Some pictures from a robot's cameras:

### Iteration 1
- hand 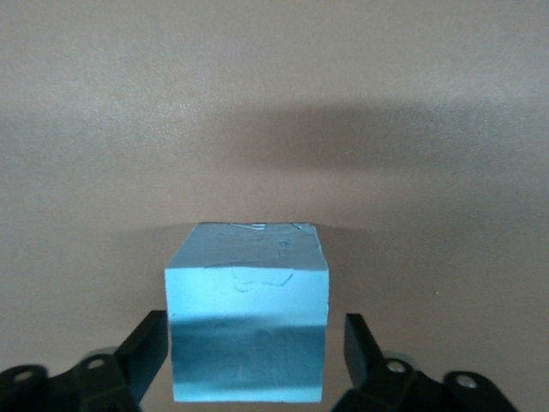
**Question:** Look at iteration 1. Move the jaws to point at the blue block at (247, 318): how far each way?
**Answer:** left by 0 millimeters, then up by 27 millimeters


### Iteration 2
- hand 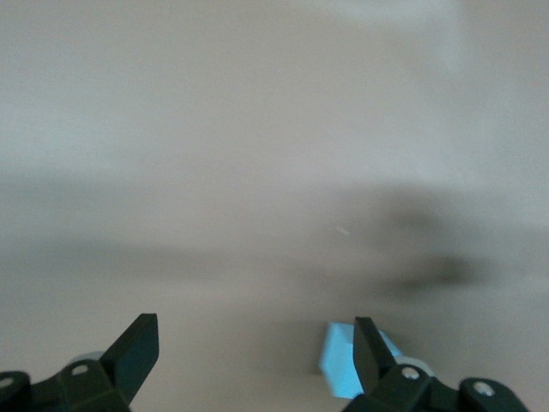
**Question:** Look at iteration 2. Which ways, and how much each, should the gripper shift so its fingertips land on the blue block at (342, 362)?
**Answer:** right by 81 millimeters, then down by 120 millimeters, then forward by 184 millimeters

